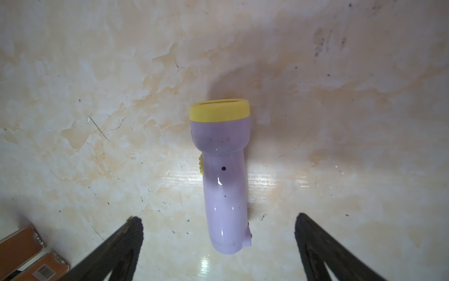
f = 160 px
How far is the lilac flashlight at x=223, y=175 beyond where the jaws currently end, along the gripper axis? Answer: Something like 29 millimetres.
